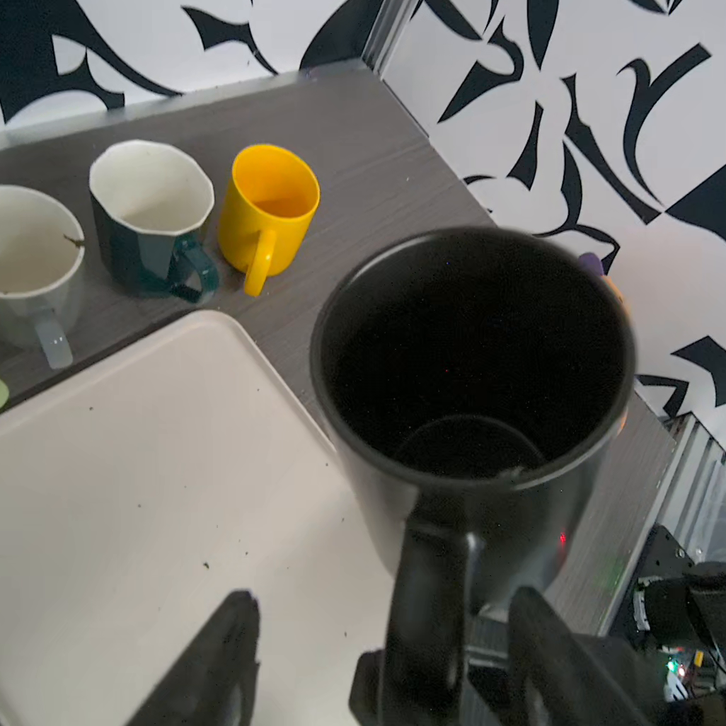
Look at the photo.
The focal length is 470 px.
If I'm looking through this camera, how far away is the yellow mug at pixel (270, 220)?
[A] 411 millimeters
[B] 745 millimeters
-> A
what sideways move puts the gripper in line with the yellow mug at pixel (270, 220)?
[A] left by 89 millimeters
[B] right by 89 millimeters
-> A
